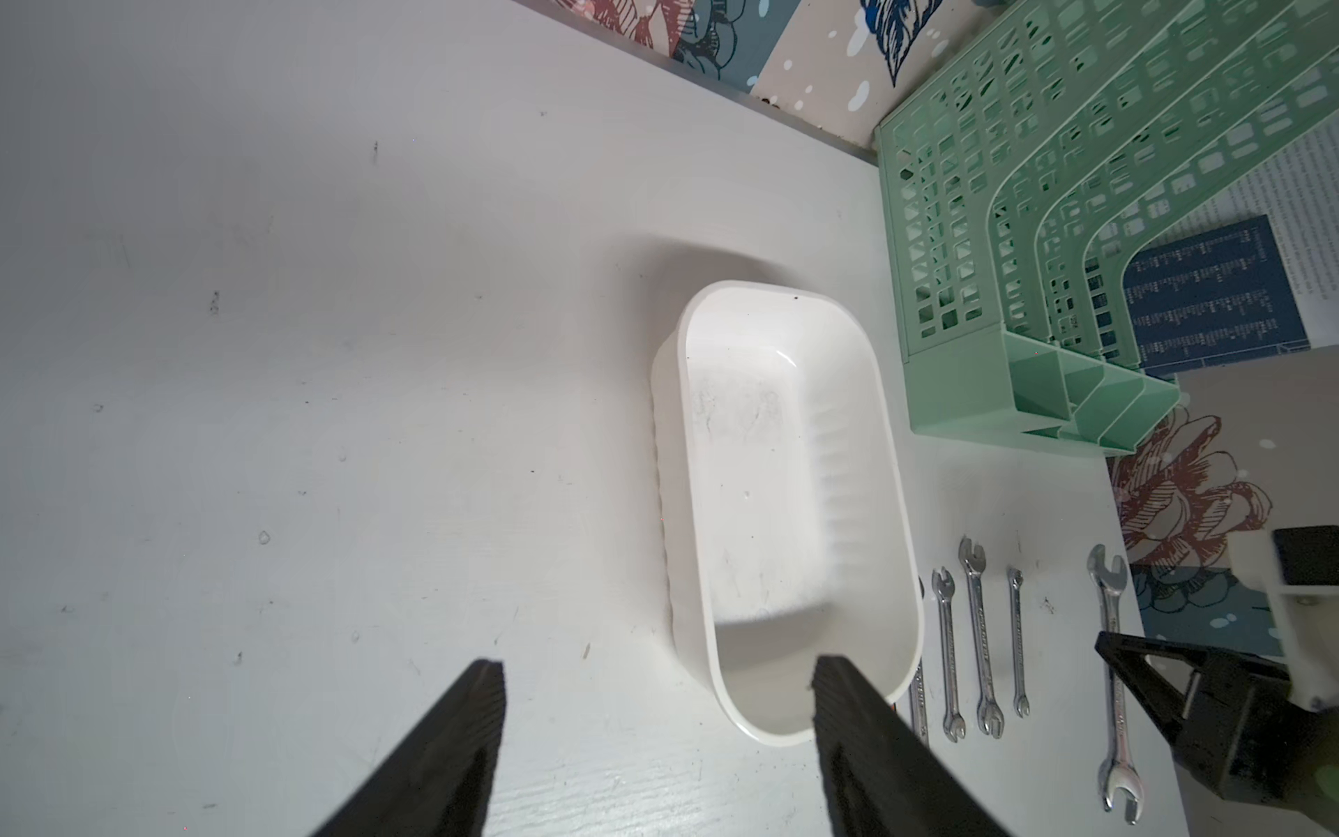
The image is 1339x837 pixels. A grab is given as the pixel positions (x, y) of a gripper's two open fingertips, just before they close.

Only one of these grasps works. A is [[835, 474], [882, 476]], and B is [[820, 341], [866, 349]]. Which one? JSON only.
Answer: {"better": "A", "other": "finger_hits_object"}

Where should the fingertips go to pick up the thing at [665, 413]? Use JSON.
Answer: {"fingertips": [[770, 755], [774, 595]]}

